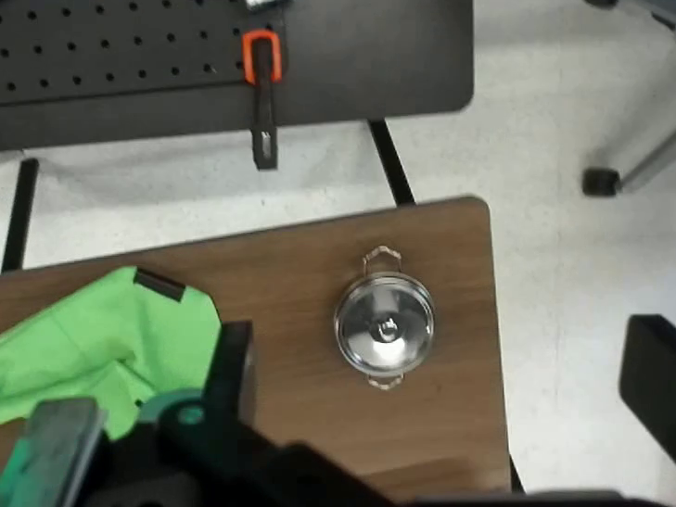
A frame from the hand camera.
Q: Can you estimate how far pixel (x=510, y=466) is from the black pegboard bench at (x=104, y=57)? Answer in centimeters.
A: 57.9
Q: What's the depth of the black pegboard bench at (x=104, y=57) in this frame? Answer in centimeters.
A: 54.9
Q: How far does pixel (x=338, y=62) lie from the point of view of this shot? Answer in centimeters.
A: 57.3
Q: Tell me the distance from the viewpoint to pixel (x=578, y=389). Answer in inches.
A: 59.2
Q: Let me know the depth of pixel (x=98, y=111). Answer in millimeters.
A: 563
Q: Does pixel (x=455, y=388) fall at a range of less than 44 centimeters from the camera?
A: nope
